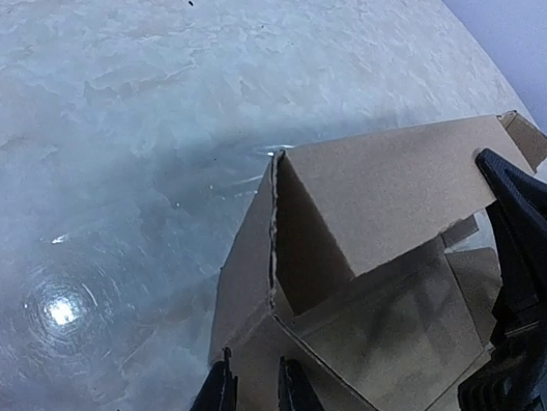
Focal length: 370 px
The point at x=111, y=64 and the point at x=325, y=83: which one is nearer to the camera? Tell me briefly.
The point at x=111, y=64 is the nearer one.

In this photo, does the point at x=194, y=149 lie less than 9 centimetres from the point the shot was taken from? Return a boolean.
false

For this image, is the point at x=146, y=263 less than 33 centimetres away from the camera? Return a boolean.
true

Is the separation between the point at x=26, y=101 and the camera under 8 centimetres? Return a boolean.
false

dist the point at x=111, y=64 to the point at x=267, y=283? Tell me briefly.
That's roughly 20 centimetres.

how far is it the point at x=169, y=294 to the point at x=194, y=149
Tell me briefly.
Estimated: 9 centimetres.

depth from camera for the point at x=169, y=294
Tell me briefly.
The camera is 18 centimetres from the point at x=169, y=294.

Distance between the point at x=26, y=101 and the point at x=146, y=263 please
Tell me briefly.
I get 13 centimetres.

